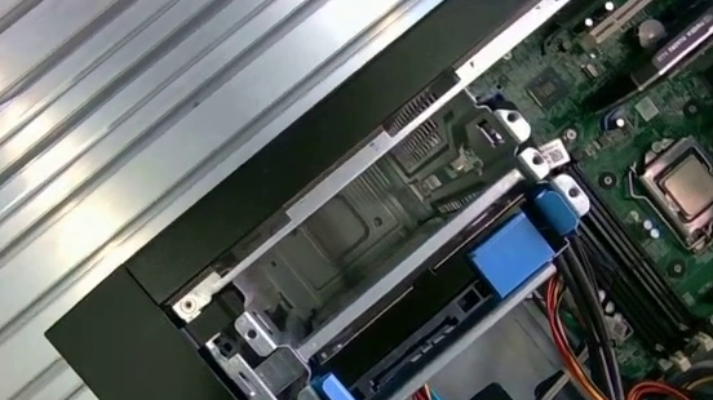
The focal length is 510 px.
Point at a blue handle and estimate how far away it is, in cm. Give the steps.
Location: (510, 256)
Endpoints: (484, 277), (539, 232)
Apparent size = sqrt((539 - 484)**2 + (277 - 232)**2) = 71 px
Actual size ~ 2.6 cm
Distance from the camera = focal length * actual size / apparent size = 510 * 2.6 / 71 = 18.7 cm
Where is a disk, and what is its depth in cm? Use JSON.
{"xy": [417, 324], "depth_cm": 19.2}
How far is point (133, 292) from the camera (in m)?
0.17
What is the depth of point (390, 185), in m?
0.34
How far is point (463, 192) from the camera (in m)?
0.26
